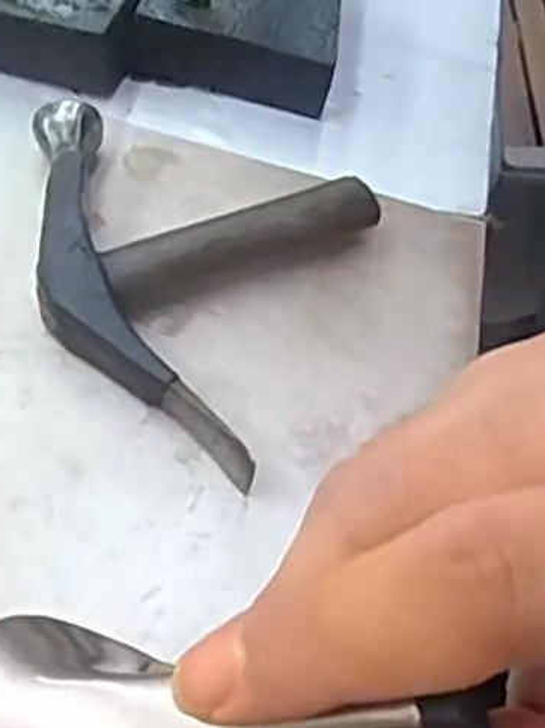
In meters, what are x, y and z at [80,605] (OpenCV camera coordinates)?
(-0.060, 0.074, 0.303)

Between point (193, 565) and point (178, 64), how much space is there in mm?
219

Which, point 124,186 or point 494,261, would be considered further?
point 494,261

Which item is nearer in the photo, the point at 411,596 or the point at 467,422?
the point at 411,596

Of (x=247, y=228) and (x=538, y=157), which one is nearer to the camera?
(x=247, y=228)

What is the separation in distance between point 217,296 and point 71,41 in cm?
12.8

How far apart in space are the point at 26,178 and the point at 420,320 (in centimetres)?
16.6

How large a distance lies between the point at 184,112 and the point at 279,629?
31.4 cm

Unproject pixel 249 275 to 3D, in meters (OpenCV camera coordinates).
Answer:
(-0.009, -0.034, 0.372)

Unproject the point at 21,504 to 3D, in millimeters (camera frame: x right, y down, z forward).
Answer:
(-82, 46, 316)

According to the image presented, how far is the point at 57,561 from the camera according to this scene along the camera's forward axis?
1.012 feet

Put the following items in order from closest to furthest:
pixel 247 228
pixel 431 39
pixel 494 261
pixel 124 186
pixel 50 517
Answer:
1. pixel 50 517
2. pixel 247 228
3. pixel 124 186
4. pixel 431 39
5. pixel 494 261

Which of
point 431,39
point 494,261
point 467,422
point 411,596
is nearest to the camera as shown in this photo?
point 411,596

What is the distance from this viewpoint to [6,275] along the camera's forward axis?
0.363m

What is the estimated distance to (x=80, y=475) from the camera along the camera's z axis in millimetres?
325

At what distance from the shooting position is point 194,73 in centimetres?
41.8

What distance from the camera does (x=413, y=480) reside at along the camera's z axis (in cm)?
16.3

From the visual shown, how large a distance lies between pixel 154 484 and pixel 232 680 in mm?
181

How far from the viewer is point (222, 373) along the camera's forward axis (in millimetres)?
355

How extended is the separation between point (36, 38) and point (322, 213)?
145 millimetres

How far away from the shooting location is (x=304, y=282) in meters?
0.378

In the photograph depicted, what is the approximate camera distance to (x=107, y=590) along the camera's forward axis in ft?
1.004

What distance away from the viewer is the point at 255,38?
0.405m
